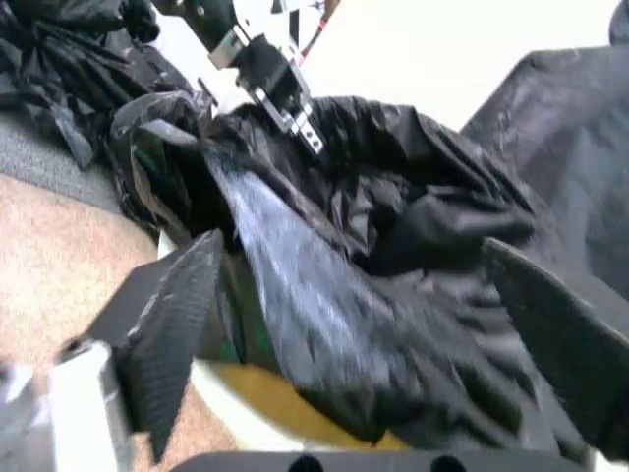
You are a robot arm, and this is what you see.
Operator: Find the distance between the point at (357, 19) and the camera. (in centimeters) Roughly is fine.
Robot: 72 centimeters
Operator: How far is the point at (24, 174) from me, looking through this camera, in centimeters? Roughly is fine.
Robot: 58 centimeters
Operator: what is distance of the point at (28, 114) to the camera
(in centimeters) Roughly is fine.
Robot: 67 centimeters
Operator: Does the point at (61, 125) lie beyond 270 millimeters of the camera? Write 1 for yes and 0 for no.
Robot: 1
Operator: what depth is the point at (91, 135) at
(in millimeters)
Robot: 699 millimeters
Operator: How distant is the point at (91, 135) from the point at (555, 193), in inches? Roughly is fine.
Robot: 34 inches
